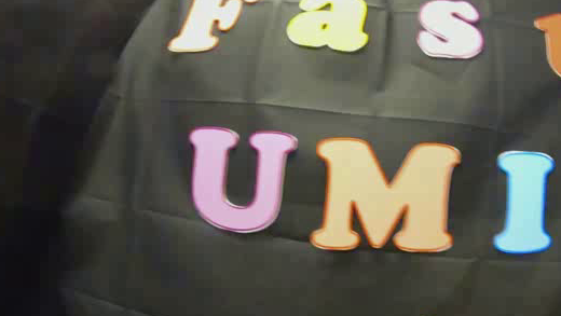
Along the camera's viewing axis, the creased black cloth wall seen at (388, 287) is 71.3 cm out.
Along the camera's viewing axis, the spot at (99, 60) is 90.1 cm out.
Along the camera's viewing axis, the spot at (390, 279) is 71.5 cm out.
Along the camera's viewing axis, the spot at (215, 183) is 86.2 cm out.
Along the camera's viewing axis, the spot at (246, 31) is 97.1 cm out.
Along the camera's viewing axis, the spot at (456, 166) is 71.9 cm out.
